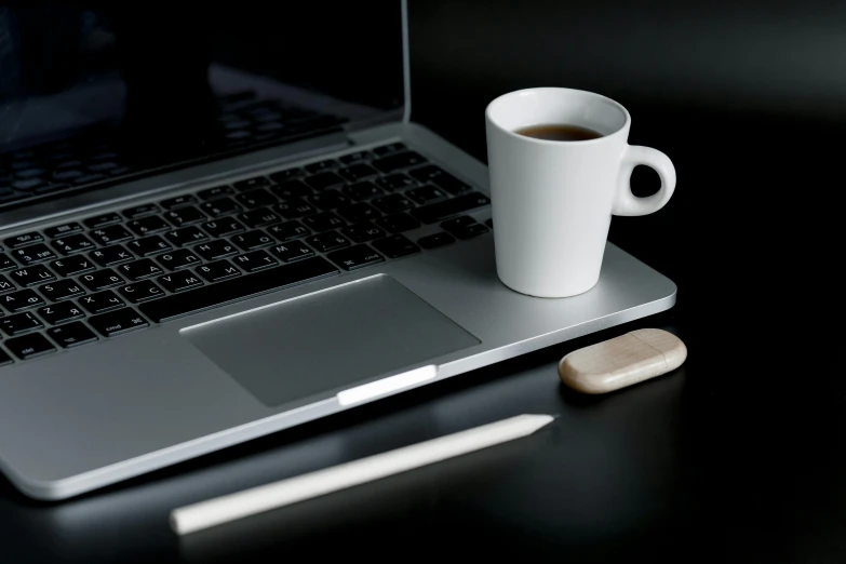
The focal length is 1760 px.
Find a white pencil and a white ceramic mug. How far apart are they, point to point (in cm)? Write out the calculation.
White pencil: at (352, 473), depth ≈ 69.1 cm
White ceramic mug: at (561, 188), depth ≈ 75.7 cm
Offset in the image plane ≈ 14.4 cm
Depth offset = 75.7 - 69.1 = 6.6 cm
Distance = sqrt(offset in the image plane^2 + depth offset^2) = sqrt(14.4^2 + 6.6^2) = 15.8 cm
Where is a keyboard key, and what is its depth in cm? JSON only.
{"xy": [238, 290], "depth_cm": 79.7}
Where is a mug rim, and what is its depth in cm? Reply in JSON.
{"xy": [559, 91], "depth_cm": 79.7}
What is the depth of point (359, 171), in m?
0.905
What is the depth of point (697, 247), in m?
0.861
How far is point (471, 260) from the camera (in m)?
0.821
